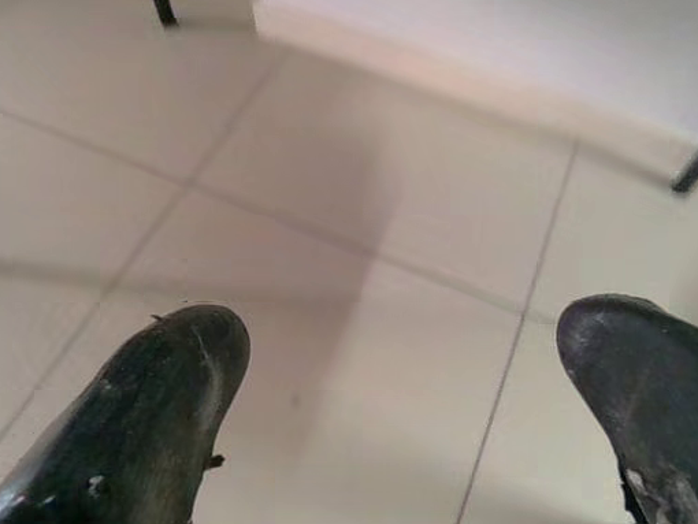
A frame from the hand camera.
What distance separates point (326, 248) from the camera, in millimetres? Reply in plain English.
The distance from the camera to point (326, 248) is 859 millimetres.
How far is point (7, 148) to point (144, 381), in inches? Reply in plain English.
Measured in 3D, the distance from point (7, 148) to point (144, 381) is 40.8 inches.
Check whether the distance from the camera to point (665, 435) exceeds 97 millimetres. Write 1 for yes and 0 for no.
0
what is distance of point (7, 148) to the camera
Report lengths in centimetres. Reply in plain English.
The distance from the camera to point (7, 148) is 93.0 centimetres.
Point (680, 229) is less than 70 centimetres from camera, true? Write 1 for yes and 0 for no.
0
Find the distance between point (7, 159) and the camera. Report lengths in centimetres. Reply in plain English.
Relative to the camera, point (7, 159) sits at a depth of 91.8 centimetres.
